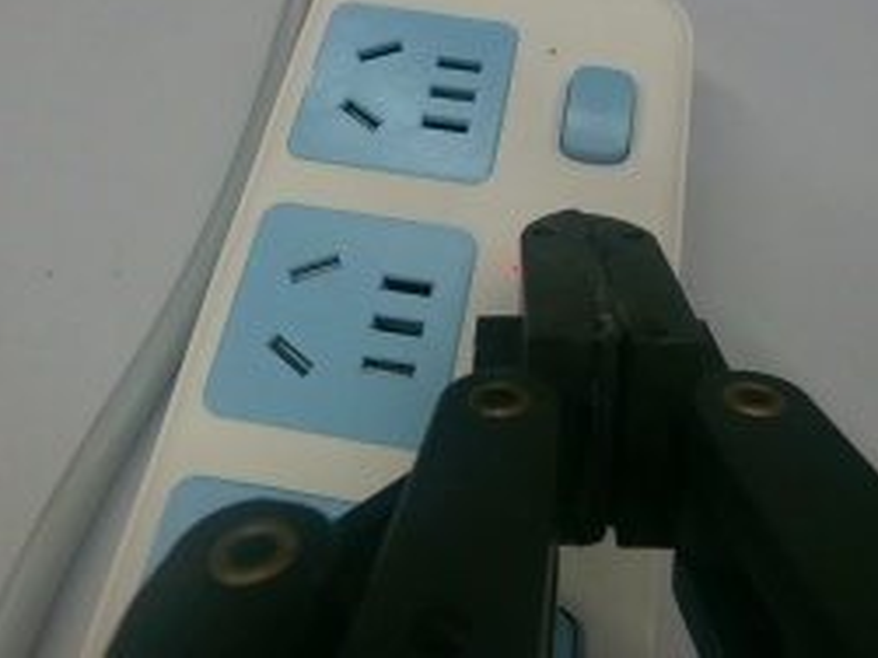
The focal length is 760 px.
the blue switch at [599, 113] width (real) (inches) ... 0.5
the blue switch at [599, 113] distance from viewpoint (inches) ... 4.9
